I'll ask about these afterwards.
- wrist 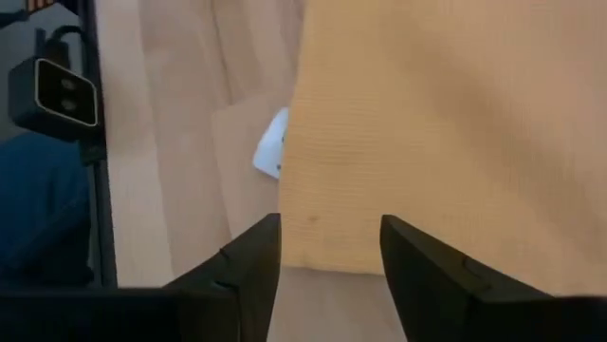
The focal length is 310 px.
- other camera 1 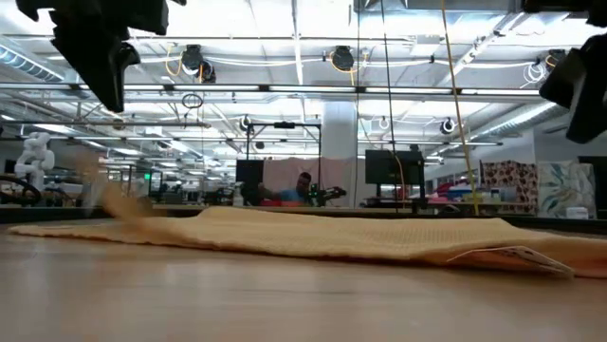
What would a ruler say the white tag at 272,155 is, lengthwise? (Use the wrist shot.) 4.0 centimetres
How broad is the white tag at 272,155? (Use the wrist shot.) 1.6 centimetres
